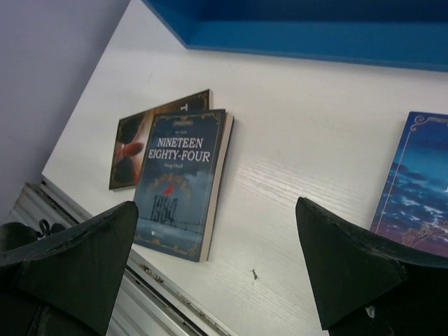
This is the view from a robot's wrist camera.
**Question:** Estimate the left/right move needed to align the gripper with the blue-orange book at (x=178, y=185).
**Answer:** 0.060 m to the left.

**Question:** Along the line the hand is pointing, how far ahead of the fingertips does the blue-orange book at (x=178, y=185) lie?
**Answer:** Roughly 0.150 m.

